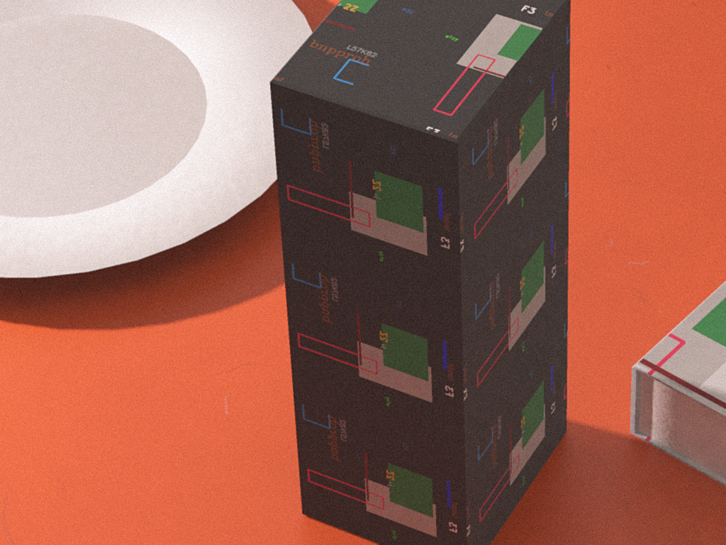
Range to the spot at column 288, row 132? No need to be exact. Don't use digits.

Ninety-nine centimetres

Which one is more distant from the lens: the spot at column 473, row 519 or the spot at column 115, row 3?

The spot at column 115, row 3

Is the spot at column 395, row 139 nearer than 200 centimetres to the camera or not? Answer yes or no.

Yes

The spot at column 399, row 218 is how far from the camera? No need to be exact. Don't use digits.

Ninety-nine centimetres

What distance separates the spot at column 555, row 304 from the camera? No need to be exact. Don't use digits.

One hundred nine centimetres

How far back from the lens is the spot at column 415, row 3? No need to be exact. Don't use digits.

One hundred one centimetres

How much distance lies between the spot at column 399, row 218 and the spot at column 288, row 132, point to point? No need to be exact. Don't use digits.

Four centimetres

